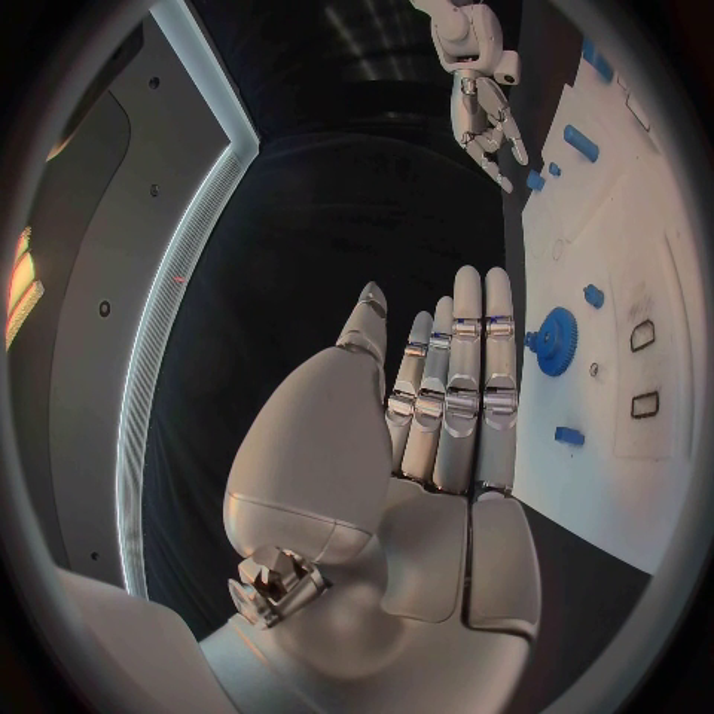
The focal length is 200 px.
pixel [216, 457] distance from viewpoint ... 26.8 inches
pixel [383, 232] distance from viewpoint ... 27.0 inches
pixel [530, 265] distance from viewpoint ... 9.5 inches
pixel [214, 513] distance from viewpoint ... 24.9 inches
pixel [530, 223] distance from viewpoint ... 9.5 inches
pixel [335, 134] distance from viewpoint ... 34.7 inches
